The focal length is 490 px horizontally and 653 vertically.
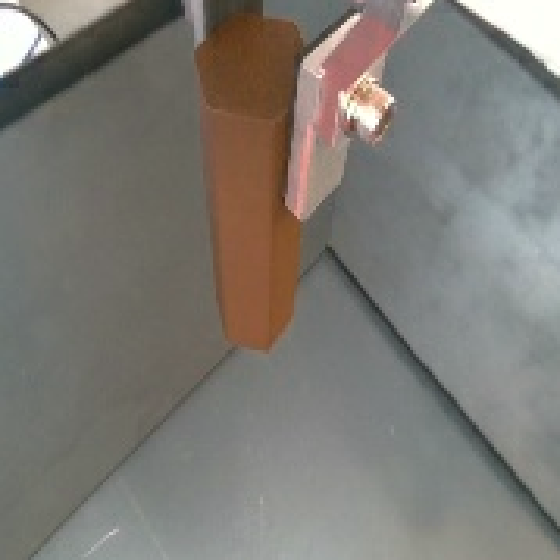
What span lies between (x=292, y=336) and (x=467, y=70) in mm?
230

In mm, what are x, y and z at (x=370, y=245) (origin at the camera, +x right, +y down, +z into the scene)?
(85, -25, 476)

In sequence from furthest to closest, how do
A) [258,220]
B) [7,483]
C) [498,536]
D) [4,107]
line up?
1. [498,536]
2. [7,483]
3. [4,107]
4. [258,220]

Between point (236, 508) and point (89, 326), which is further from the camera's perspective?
point (236, 508)

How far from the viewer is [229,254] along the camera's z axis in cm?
16.2

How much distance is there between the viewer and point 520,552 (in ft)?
1.398

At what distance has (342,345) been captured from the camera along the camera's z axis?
0.464 m

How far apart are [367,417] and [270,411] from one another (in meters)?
0.086

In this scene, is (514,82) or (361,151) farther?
(361,151)

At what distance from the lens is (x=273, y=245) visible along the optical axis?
15.5 cm

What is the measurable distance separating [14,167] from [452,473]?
15.35 inches

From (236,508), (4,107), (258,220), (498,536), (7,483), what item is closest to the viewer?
(258,220)

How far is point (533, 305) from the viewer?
42.6 centimetres

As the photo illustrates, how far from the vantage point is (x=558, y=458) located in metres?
0.425

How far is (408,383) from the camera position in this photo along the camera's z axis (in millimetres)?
462

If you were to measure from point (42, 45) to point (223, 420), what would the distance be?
14.56 inches

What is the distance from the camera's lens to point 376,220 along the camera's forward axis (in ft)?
1.548

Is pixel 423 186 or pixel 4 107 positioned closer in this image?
pixel 4 107

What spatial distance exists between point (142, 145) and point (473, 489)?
0.347 metres

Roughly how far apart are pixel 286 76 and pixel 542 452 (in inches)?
15.62

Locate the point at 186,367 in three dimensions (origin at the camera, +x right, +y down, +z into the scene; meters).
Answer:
(-0.079, 0.055, 0.407)

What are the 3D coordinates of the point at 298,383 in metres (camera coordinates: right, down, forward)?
(0.016, 0.068, 0.442)

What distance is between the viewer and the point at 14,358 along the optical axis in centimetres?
31.7
